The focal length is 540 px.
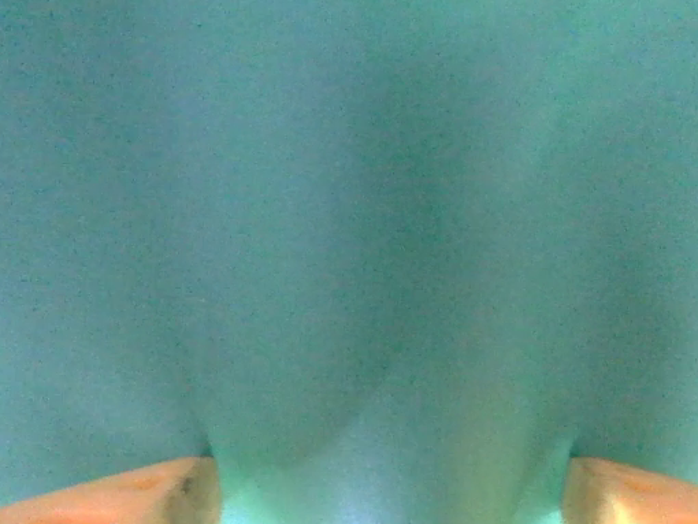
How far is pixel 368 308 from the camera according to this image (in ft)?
0.25

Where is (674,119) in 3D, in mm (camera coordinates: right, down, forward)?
(40, -18, 64)

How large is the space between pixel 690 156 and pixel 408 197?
3.6cm

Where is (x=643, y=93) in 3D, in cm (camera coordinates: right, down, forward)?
(3.6, -2.0, 6.3)

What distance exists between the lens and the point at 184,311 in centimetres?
7.9

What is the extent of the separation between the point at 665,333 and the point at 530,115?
3.9cm

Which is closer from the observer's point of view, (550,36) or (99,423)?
(550,36)

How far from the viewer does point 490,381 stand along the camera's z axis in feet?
0.27

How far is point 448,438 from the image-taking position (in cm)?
8.6

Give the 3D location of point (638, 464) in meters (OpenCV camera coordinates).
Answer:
(0.048, 0.034, 0.085)

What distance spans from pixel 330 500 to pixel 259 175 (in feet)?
0.19

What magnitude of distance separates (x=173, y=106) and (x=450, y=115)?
0.03 m

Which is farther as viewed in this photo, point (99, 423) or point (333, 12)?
point (99, 423)

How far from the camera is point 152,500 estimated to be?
7.4cm

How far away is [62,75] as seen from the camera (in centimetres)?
6.8

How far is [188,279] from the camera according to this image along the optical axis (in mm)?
77

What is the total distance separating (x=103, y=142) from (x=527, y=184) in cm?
5.4

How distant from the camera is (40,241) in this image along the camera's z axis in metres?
0.08

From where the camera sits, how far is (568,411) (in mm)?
82

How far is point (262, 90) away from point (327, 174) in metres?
0.01
